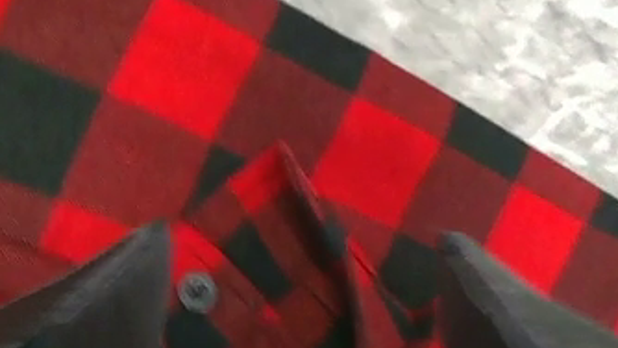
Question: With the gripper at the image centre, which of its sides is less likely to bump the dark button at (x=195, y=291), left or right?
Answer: Right.

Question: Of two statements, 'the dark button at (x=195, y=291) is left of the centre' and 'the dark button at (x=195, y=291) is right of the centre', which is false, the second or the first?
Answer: The second.

